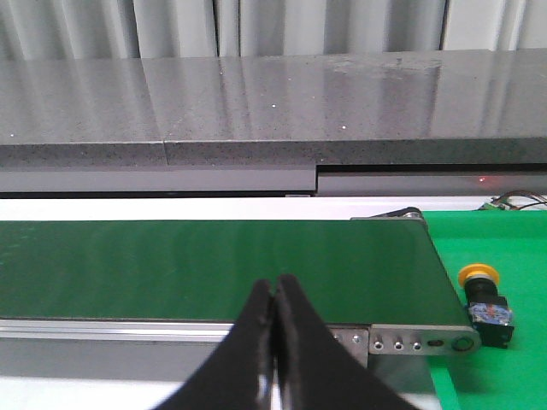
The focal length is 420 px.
How far from the camera would you say the button near <484, 301> is? Roughly is fine. Say it as you would aloud.
Fifteen inches.
How far is the green conveyor belt near <214, 266> away from the button near <484, 301>? Roughly is fine. Say it as you would aloud.
Ten inches.
The spot at pixel <21, 15> is how far from the camera? Roughly is fine. Say it as you would aloud.
Forty-seven inches.
Find the distance between the spot at pixel <223, 362> and the spot at pixel <338, 216>. Roughly is fine. Say it as you would aloud.
Twenty-one inches.
